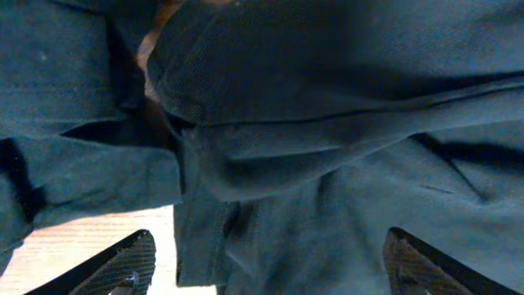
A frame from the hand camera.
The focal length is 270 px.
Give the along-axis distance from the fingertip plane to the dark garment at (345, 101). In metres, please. 0.041 metres.
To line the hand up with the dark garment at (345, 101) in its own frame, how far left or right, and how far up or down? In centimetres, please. Right 3.6 centimetres and up 4.0 centimetres.
